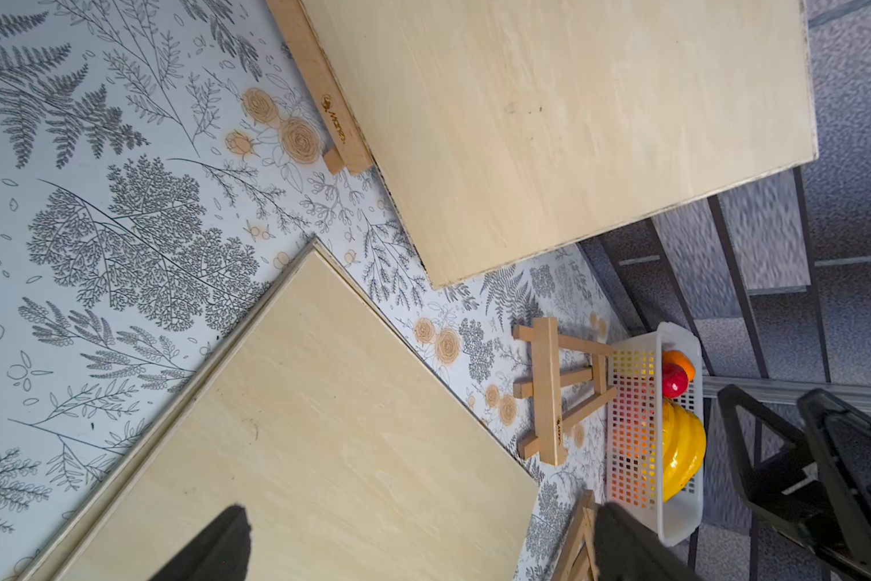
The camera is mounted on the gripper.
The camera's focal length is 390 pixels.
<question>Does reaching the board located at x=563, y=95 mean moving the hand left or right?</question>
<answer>right</answer>
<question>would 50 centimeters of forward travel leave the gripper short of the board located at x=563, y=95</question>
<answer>no</answer>
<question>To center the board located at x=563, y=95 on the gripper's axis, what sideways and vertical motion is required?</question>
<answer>right: 10.5 centimeters; up: 8.5 centimeters</answer>
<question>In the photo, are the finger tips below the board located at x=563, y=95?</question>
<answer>yes</answer>
